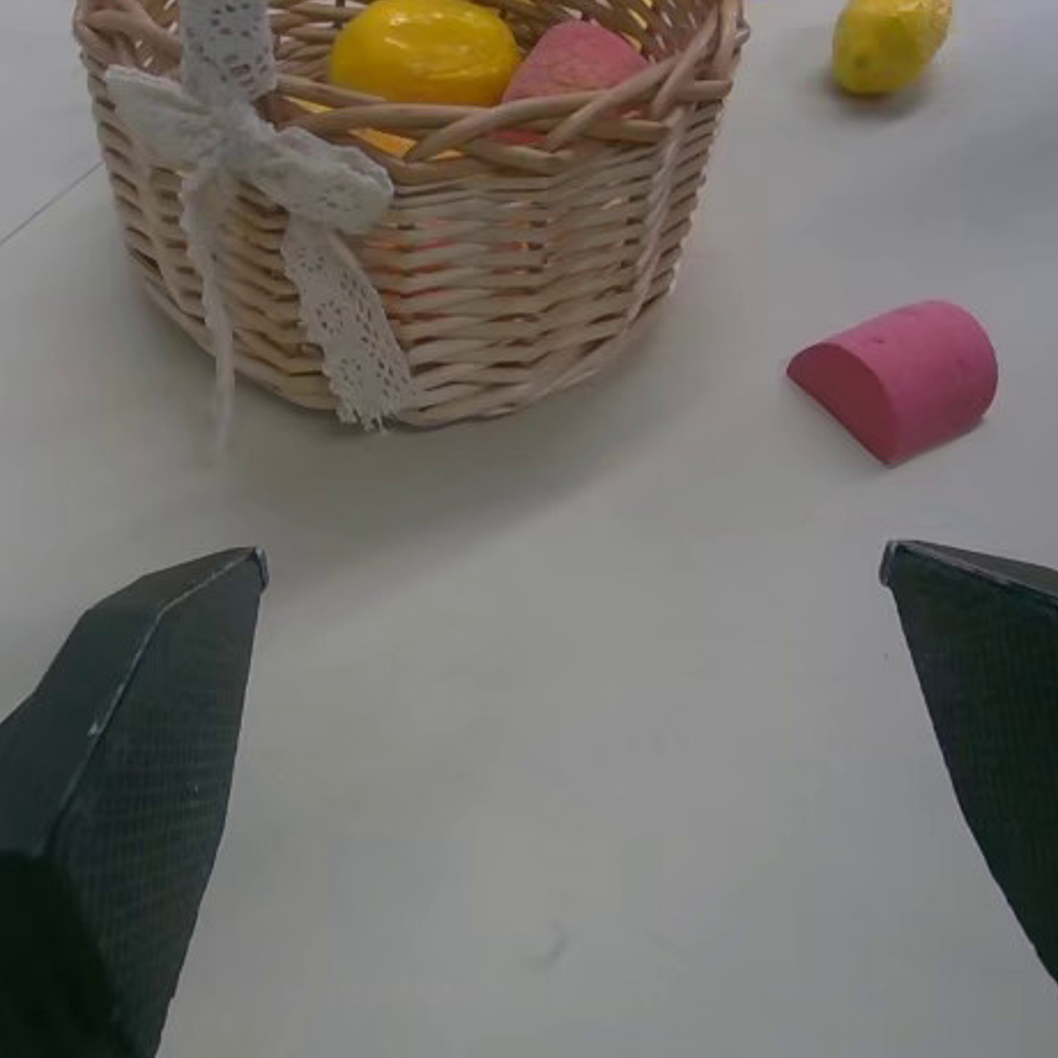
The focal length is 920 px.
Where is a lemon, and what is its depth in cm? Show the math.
Pixel: (895, 17)
Edges: (836, 29), (948, 29)
Apparent size = 948 - 836 = 112 px
Real size ~ 5.1 cm
Depth = focal length * real size / apparent size = 920 * 5.1 / 112 = 41.9 cm
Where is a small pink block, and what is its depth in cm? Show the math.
Pixel: (911, 378)
Edges: (834, 414), (990, 341)
Apparent size = sqrt((990 - 834)**2 + (414 - 341)**2) = 172 px
Real size ~ 5.3 cm
Depth = focal length * real size / apparent size = 920 * 5.3 / 172 = 28.3 cm
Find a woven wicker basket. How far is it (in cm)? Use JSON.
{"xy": [523, 258], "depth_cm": 23.2}
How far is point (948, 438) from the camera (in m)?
0.302
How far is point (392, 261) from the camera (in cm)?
22.4
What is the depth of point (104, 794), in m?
0.062
